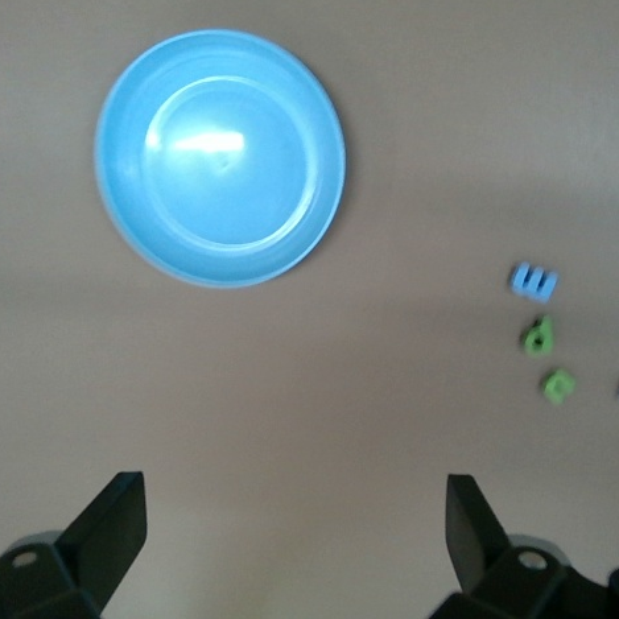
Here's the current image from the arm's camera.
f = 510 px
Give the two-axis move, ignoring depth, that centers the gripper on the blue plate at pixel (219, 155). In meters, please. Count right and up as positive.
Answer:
[-0.080, 0.167]
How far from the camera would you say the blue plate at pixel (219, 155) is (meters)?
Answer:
0.426
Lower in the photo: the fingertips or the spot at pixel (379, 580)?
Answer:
the spot at pixel (379, 580)
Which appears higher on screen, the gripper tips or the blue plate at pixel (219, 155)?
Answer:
the blue plate at pixel (219, 155)
